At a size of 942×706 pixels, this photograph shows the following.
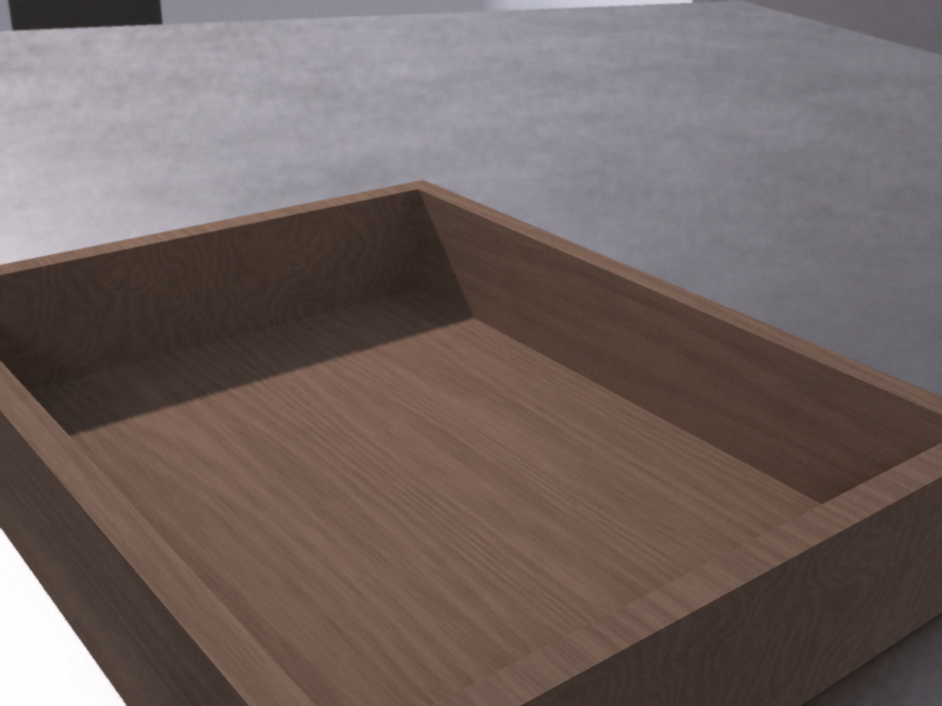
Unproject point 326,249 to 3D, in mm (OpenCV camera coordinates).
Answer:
(-41, -30, 333)

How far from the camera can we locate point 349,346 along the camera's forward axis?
1.049ft

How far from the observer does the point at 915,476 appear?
202mm

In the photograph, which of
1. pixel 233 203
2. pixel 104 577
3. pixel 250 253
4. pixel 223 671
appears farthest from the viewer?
pixel 233 203

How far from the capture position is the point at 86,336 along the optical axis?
297 mm

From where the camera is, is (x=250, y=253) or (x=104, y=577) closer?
(x=104, y=577)

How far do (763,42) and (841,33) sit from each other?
0.246 feet

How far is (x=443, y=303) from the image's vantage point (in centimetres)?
34.9

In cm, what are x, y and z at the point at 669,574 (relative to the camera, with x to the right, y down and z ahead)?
(3.9, 4.3, 22.8)

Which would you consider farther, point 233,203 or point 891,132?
point 891,132

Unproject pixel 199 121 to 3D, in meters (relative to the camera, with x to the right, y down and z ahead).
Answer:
(-0.129, -0.110, 0.552)

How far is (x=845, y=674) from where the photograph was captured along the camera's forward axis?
0.677 feet

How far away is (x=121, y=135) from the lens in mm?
525

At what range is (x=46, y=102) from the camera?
0.579 metres

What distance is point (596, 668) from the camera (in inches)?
6.15

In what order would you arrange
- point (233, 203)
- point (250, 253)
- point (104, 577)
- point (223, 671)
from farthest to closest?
point (233, 203) > point (250, 253) > point (104, 577) > point (223, 671)

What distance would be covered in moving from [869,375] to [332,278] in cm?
16.0

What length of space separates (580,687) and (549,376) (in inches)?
6.12

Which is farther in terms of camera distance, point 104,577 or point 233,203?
point 233,203

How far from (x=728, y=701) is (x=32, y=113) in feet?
1.586

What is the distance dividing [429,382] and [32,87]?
40.4cm

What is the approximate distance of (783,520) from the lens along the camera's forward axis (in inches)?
9.69

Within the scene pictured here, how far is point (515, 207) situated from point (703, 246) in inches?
2.99
